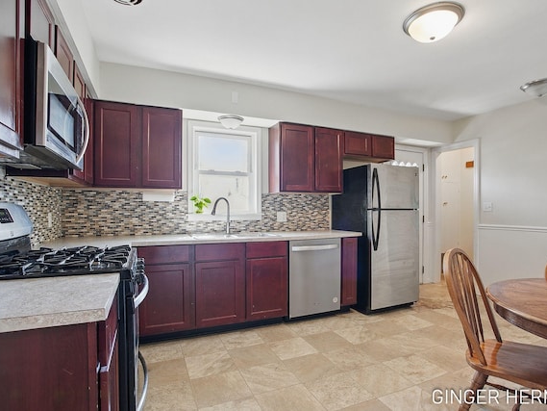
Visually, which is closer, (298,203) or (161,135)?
(161,135)

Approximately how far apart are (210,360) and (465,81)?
3.50 m

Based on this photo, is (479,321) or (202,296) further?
(202,296)

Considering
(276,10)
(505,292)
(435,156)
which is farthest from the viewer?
(435,156)

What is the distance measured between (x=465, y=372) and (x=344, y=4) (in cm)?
259

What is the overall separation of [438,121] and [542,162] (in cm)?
137

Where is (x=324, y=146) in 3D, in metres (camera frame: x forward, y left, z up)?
(3.58, -0.59, 0.67)

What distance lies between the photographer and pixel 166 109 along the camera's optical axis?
9.45 ft

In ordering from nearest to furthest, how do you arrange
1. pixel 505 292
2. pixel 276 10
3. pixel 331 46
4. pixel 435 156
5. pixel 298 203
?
1. pixel 505 292
2. pixel 276 10
3. pixel 331 46
4. pixel 298 203
5. pixel 435 156

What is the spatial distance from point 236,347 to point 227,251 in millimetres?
803

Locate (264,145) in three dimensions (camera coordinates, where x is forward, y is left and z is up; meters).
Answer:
(3.67, 0.10, 0.69)

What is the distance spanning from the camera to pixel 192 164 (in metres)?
3.37

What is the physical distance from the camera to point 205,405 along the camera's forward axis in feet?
6.02

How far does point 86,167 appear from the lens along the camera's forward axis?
96.3 inches

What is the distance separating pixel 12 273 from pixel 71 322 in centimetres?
63

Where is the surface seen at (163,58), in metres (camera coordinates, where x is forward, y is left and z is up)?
(2.73, 0.94, 1.26)

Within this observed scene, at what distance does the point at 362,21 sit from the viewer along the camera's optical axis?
216 cm

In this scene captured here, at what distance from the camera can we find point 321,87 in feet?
10.9

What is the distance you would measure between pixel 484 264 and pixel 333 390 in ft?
10.5

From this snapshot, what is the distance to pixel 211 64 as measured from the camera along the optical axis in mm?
2826

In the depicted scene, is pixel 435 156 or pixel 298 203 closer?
pixel 298 203

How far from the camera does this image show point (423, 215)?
4712 mm

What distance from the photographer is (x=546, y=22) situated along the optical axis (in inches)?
83.3
